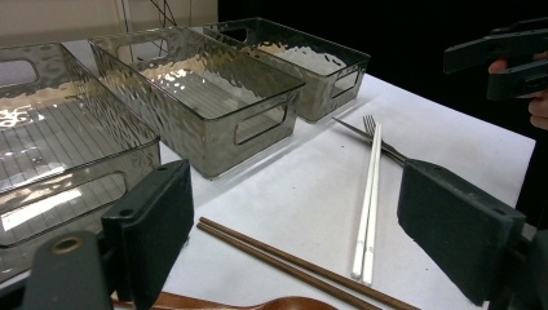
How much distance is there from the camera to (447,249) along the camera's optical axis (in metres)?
0.069

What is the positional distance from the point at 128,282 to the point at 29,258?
0.641 feet

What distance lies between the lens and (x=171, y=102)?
0.285 metres

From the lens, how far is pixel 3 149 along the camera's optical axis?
0.966ft

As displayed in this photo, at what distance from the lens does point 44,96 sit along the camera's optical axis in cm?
36.7

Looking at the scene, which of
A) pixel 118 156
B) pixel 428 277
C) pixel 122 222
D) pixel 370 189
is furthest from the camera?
pixel 370 189

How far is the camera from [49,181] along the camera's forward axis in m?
0.178

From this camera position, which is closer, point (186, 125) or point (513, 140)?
point (186, 125)

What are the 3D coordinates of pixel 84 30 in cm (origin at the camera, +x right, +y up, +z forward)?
(-62.1, 41.1, 91.3)

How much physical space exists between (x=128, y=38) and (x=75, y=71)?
99 millimetres

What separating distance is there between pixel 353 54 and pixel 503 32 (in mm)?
232

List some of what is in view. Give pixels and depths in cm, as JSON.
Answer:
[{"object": "brown chopsticks", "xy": [294, 261], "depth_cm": 23.9}]

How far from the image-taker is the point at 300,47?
0.549m

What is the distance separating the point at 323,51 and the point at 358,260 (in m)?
0.396

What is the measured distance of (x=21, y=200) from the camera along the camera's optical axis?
17.3 centimetres

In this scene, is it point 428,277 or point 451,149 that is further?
point 451,149

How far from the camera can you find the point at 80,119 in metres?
0.352

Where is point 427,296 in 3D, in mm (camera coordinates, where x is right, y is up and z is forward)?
(128, -118, 233)
